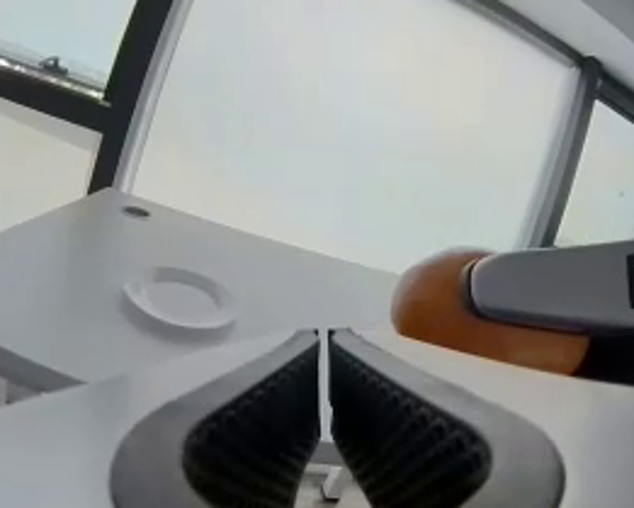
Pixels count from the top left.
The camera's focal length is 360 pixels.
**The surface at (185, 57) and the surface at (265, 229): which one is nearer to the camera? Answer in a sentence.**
For the surface at (185, 57) versus the surface at (265, 229), closer to the camera is the surface at (185, 57).

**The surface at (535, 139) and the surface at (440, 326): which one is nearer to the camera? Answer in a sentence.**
For the surface at (535, 139) versus the surface at (440, 326), closer to the camera is the surface at (440, 326).

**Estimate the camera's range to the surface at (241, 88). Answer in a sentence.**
The surface at (241, 88) sits 1.086 m from the camera.

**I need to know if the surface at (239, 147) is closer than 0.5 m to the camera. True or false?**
false

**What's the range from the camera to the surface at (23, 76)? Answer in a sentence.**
In this image, the depth of the surface at (23, 76) is roughly 0.882 m.

